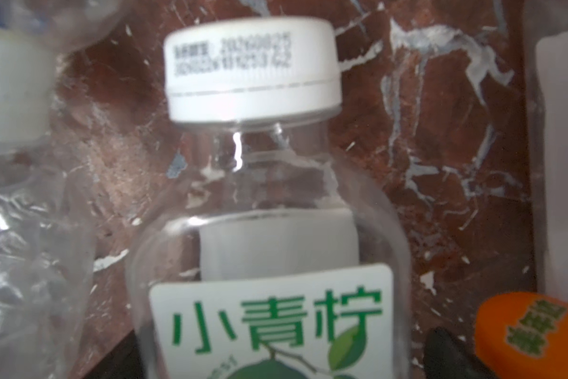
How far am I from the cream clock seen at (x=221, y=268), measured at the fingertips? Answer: I don't see a cream clock.
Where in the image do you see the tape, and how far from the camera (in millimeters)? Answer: I don't see any tape in this image.
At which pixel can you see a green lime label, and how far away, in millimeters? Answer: (x=270, y=315), 65 mm
